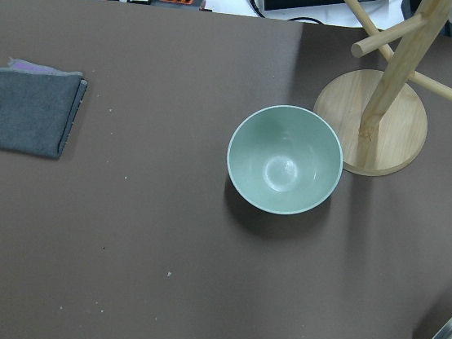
### i wonder if the pale green bowl is wider than 33 cm
(yes/no)
no

### How far from the camera would you say the pale green bowl is, in centimetres?
48.7

